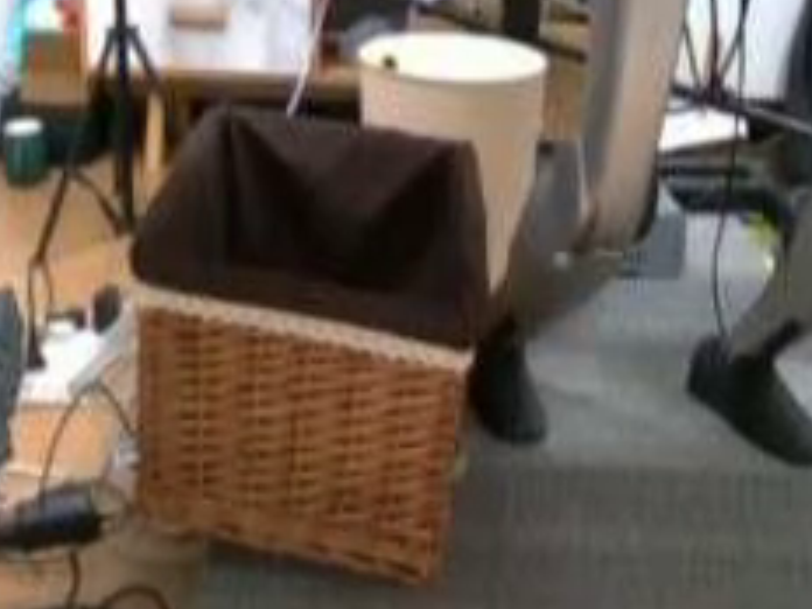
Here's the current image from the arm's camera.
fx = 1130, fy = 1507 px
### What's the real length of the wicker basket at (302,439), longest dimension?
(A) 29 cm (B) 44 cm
A

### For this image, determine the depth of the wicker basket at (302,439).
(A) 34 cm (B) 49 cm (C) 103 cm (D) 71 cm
C

